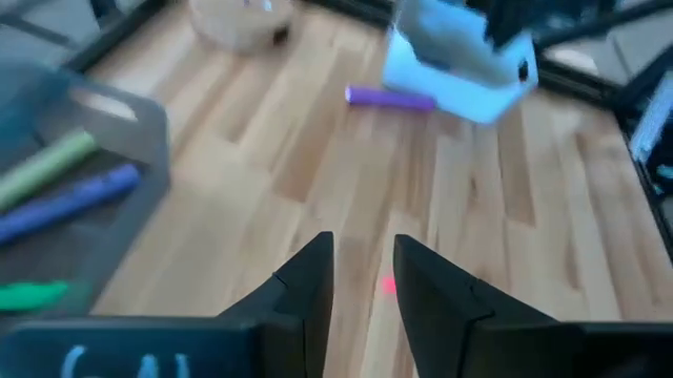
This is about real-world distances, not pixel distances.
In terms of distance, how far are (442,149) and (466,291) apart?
39.0 cm

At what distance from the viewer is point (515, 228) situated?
0.39 meters

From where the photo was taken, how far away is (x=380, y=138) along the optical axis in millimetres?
423

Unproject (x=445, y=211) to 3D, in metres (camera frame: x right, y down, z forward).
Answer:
(0.119, 0.022, 0.381)

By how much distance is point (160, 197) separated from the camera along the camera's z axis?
302mm

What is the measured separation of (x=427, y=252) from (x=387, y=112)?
1.262ft

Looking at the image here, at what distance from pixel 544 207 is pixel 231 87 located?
1.352 feet

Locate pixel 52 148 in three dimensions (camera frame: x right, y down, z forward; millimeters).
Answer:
(-268, -41, 315)

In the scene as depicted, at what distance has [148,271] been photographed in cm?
27.6

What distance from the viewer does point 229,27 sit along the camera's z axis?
428 millimetres

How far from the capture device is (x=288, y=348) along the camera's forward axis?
0.143 ft

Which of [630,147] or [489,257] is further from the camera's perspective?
[630,147]

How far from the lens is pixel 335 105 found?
0.44 m

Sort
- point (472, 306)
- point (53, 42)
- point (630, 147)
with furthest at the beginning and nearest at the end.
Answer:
point (630, 147)
point (53, 42)
point (472, 306)

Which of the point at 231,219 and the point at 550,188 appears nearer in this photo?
the point at 231,219

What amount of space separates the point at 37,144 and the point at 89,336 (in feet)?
1.24

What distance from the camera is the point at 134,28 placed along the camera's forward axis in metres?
0.42
